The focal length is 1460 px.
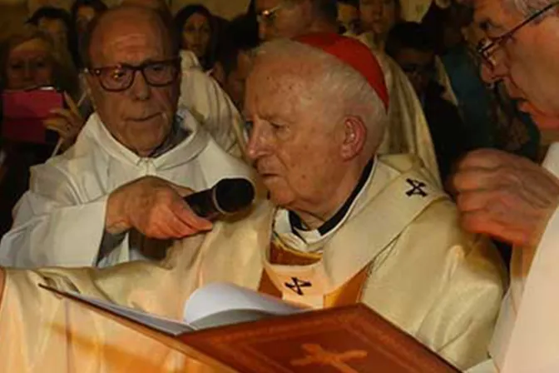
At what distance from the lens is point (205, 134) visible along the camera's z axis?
4.22 metres

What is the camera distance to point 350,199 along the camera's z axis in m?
3.12

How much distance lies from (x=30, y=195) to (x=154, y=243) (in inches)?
17.9

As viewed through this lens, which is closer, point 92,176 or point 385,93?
point 385,93

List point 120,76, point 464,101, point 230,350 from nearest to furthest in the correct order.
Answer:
point 230,350, point 120,76, point 464,101

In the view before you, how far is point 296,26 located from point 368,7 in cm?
204

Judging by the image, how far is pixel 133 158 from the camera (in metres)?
4.09

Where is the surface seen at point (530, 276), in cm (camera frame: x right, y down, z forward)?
(40, 15, 236)

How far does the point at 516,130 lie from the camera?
5.39 m

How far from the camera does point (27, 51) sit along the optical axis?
5945 mm

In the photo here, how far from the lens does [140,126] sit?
3.97 metres

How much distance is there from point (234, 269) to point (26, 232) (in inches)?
34.7

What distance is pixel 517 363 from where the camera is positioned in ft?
7.73

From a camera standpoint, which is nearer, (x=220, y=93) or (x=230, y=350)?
(x=230, y=350)

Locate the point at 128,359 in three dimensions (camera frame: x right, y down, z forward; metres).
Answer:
(-0.33, 0.37, 3.15)

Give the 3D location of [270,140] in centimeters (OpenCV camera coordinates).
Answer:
(-2, -10, 305)

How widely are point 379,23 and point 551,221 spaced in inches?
165

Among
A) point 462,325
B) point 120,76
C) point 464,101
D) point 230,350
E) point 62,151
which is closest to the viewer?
point 230,350

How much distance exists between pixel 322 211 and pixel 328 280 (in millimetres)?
146

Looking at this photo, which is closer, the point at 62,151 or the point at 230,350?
the point at 230,350

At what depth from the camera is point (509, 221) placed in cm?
233

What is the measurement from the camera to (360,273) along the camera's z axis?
3.10m

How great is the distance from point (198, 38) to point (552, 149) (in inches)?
173
